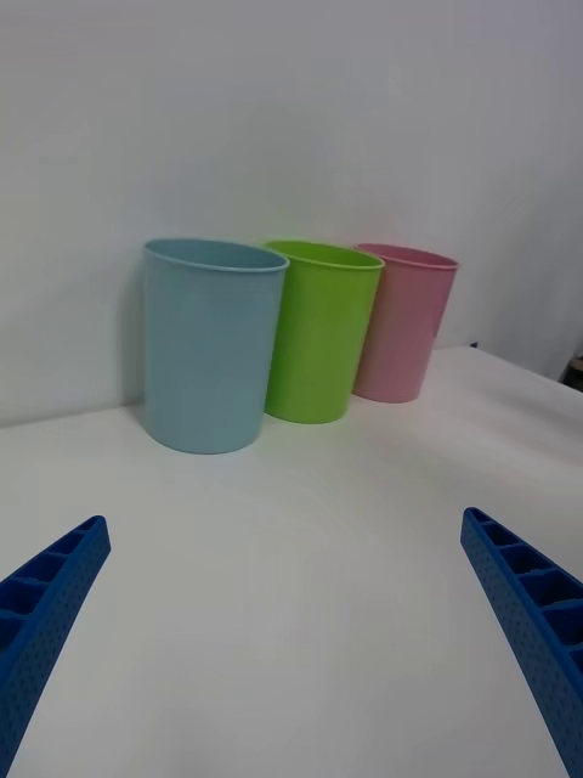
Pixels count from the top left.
**To pick up the light blue bin at pixel (209, 325), how wide is it across, in cm? Number only.**
13.5

**What is the distance between the camera and the pink bin at pixel (412, 298), in cm? Number only.**
65.7

**Give the depth of the lime green bin at pixel (327, 306) relative to the camera. [cm] Number only.**
56.7

**What does the light blue bin at pixel (209, 325) measure lengthwise, in cm? Number only.**
25.6

**Tell me the distance from the viewpoint to the light blue bin at pixel (209, 325). [cm] Number only.**
47.5

